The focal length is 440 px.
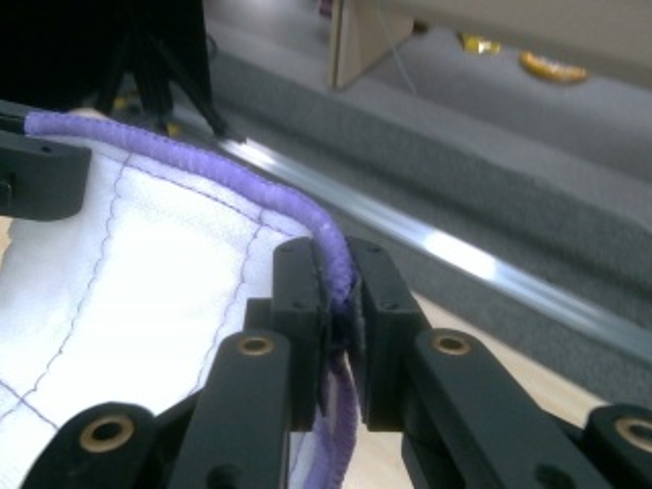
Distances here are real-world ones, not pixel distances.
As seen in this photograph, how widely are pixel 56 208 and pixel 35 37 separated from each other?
1.167 m

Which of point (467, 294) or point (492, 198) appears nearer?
point (467, 294)

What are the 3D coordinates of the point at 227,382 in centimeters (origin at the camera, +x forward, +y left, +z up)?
(6.0, 1.4, -1.9)

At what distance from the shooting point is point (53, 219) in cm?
10.6

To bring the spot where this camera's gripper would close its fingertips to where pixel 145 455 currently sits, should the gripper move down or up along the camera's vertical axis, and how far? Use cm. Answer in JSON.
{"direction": "down", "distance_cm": 1.6}

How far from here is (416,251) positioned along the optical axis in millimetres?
1199

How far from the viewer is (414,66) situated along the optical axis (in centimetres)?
178.8

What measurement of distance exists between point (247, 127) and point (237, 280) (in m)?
1.466

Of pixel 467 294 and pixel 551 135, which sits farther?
pixel 551 135

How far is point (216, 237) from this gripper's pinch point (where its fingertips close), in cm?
2.9

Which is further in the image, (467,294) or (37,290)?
(467,294)

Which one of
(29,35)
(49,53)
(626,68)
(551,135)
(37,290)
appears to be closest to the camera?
(37,290)

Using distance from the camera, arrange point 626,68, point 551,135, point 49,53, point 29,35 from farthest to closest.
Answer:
point 551,135 > point 626,68 > point 49,53 > point 29,35

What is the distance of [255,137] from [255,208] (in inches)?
55.92

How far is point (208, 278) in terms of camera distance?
12.1cm

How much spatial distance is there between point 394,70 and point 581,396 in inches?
64.11

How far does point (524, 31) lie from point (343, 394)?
4.583 feet

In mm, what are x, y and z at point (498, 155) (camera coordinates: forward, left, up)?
(1473, -547, 284)

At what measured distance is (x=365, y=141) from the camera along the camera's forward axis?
147.8 centimetres

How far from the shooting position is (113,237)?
0.399 feet

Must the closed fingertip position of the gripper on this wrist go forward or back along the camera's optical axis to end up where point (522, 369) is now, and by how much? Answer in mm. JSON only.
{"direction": "forward", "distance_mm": 232}

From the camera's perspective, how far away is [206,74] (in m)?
1.288

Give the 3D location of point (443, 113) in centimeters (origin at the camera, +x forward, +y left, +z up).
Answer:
(159.9, -40.7, 46.2)

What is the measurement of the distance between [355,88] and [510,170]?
0.623 meters

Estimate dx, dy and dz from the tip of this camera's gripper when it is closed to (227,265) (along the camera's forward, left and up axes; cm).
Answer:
(0.6, 2.5, 0.3)

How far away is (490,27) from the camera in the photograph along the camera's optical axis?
50.29 inches

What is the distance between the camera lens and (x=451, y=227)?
1.270 m
